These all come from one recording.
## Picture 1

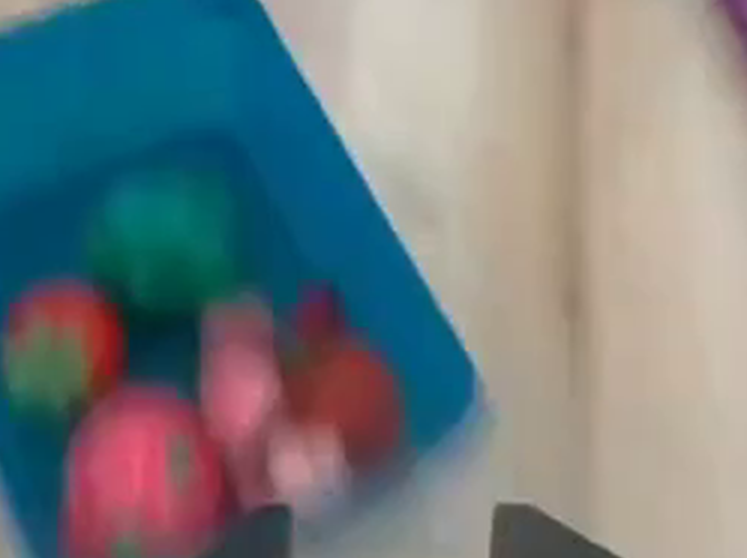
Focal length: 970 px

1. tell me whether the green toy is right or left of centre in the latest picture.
left
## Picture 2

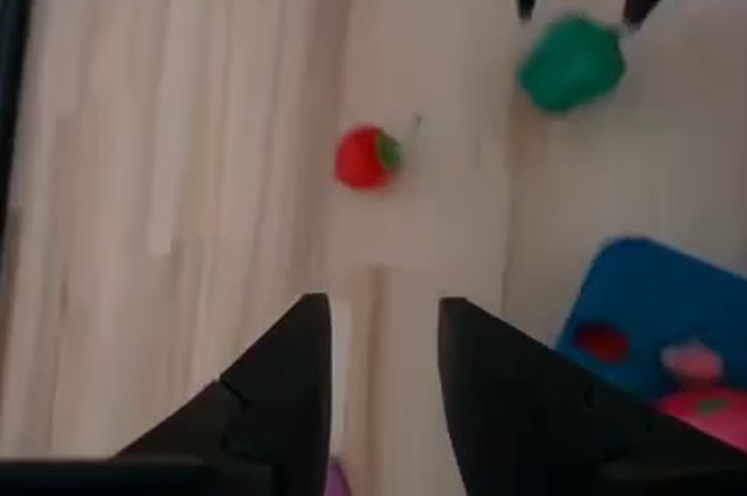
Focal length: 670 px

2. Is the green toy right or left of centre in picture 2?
right
